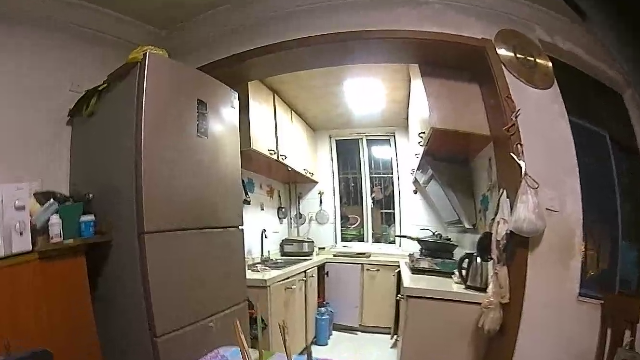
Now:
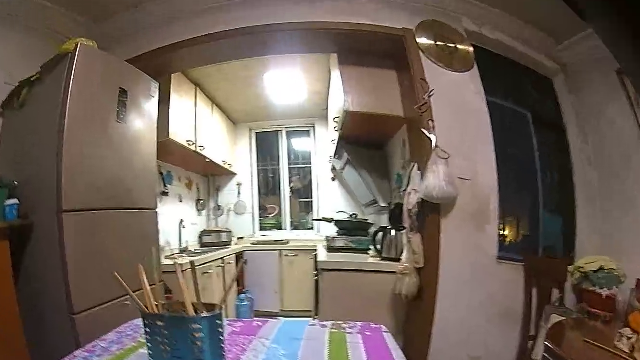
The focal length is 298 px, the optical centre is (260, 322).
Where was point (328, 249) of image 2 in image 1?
[412, 270]
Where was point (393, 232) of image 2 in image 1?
[479, 260]
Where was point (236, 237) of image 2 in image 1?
[318, 247]
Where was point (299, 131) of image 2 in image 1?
[380, 139]
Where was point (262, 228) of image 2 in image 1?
[344, 238]
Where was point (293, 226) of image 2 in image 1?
[375, 238]
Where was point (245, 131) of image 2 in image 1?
[325, 138]
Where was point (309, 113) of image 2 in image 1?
[390, 121]
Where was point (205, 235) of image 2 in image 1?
[286, 244]
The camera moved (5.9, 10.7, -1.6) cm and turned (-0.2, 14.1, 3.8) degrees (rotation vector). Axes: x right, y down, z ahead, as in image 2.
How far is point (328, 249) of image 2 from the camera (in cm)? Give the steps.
Same point in image 1: (412, 270)
Lens distortion: too large to triangulate
Depth ~ 216.1 cm
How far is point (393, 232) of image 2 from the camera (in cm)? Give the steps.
Same point in image 1: (479, 260)
Lens distortion: too large to triangulate
Depth ~ 156.2 cm
